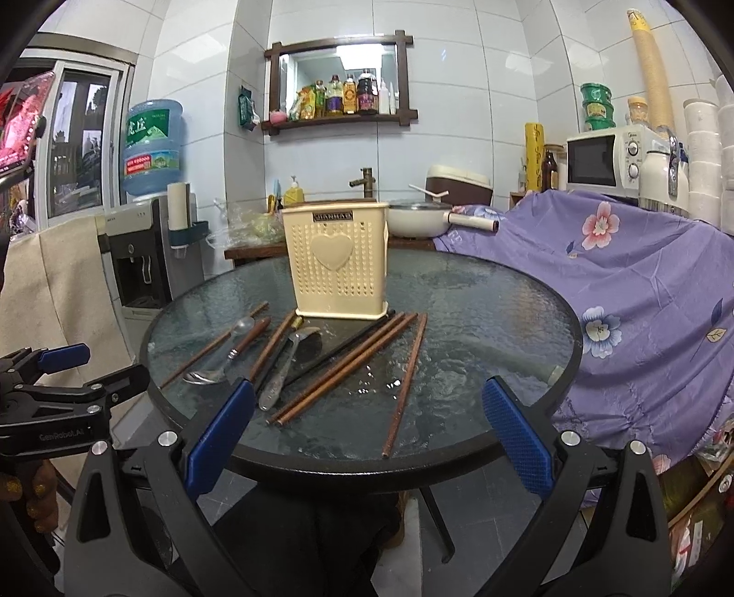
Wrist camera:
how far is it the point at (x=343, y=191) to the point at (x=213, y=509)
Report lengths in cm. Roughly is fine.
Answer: 148
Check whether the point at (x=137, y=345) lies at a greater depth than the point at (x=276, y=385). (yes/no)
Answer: yes
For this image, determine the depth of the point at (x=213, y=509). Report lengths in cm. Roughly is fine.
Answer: 63
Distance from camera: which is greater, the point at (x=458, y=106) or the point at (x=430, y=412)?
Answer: point at (x=458, y=106)
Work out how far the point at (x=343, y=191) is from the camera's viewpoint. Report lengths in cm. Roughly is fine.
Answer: 134
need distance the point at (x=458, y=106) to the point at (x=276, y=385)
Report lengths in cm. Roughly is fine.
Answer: 148
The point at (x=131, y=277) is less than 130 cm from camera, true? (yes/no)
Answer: yes
